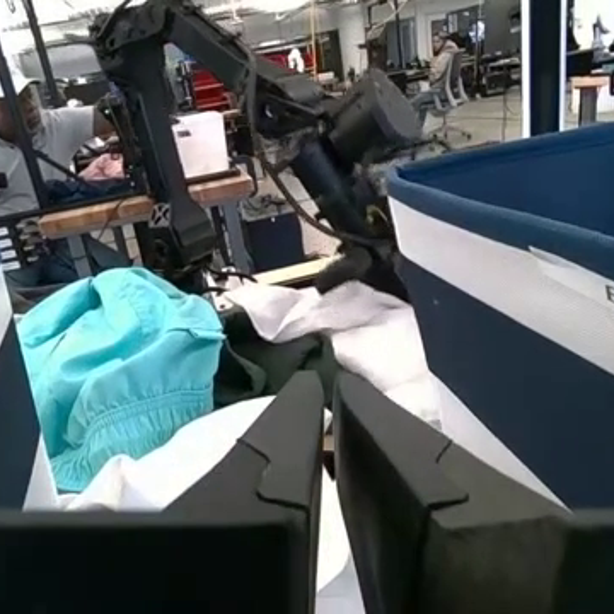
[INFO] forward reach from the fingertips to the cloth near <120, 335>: 13.1 in
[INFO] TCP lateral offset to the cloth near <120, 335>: 5.6 in left
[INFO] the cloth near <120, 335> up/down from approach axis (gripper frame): 5.1 in down
